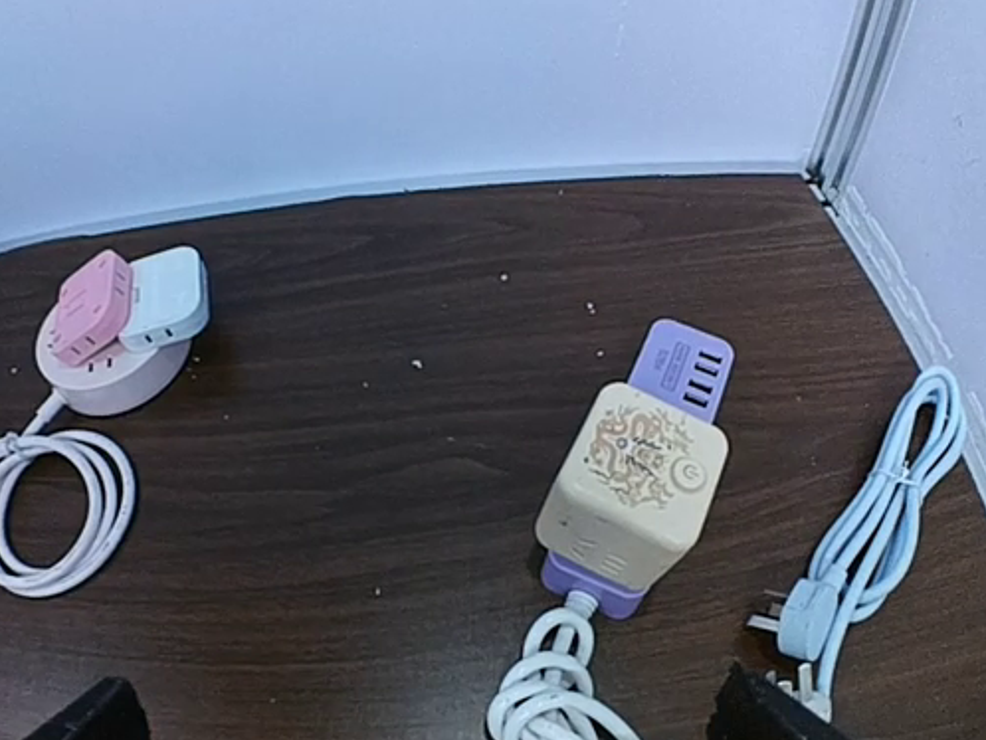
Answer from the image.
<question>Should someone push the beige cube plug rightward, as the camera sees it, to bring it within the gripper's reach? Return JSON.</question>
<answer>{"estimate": "no"}</answer>
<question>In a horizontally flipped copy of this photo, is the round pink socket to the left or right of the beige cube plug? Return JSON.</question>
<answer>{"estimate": "right"}</answer>
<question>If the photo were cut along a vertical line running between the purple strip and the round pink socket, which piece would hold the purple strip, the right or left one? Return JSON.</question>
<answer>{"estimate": "right"}</answer>
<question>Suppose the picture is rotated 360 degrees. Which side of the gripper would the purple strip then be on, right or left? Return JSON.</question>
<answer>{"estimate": "right"}</answer>
